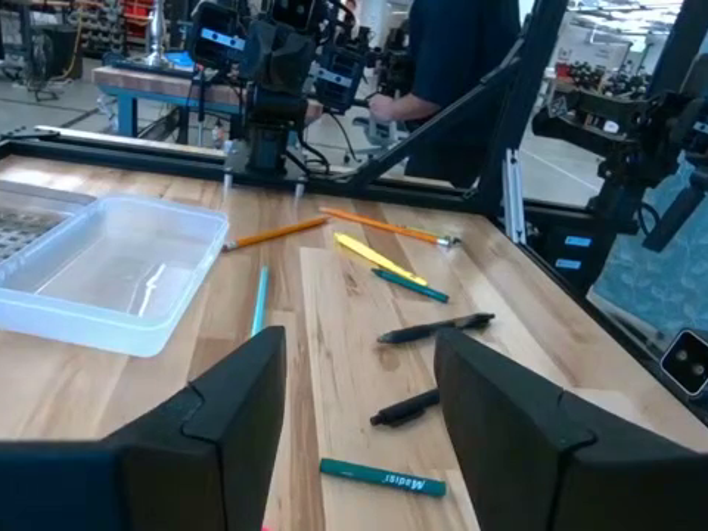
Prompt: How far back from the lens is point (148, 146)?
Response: 757 mm

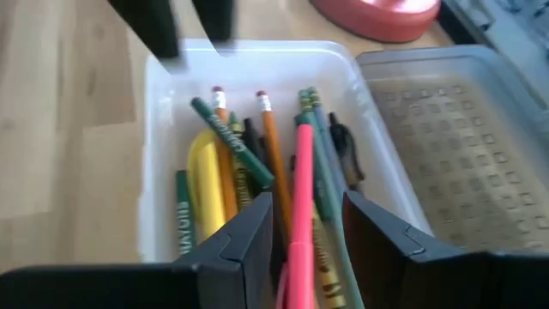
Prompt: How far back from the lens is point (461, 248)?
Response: 182 mm

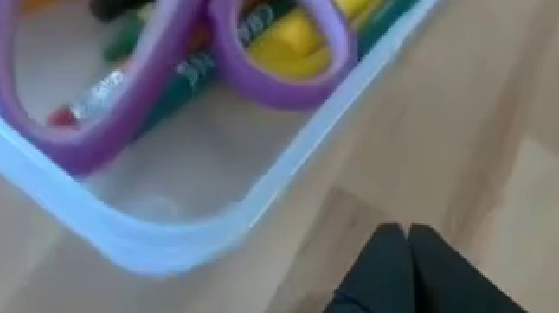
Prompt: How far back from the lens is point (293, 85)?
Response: 134 mm

